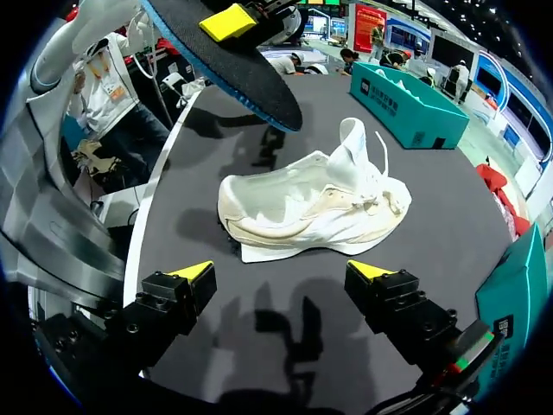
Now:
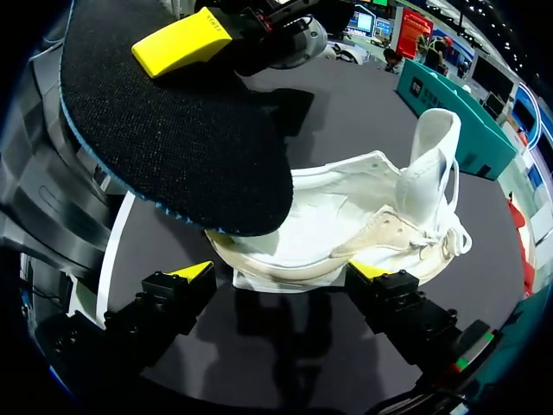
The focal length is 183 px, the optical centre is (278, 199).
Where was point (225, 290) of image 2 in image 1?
[237, 268]
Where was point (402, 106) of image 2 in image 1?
[355, 105]
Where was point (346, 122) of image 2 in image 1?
[306, 131]
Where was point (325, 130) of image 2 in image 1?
[290, 141]
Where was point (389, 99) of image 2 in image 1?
[343, 102]
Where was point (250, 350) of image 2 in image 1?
[263, 309]
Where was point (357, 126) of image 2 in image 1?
[316, 132]
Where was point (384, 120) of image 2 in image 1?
[338, 122]
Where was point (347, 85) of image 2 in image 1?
[306, 97]
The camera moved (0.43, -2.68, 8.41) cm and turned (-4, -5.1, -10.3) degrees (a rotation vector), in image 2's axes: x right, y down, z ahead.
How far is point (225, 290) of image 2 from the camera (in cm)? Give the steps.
Same point in image 1: (237, 268)
Lens distortion: too large to triangulate
Estimated depth ≈ 17.3 cm
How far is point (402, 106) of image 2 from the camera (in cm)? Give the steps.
Same point in image 1: (355, 105)
Lens distortion: too large to triangulate
Estimated depth ≈ 39.0 cm
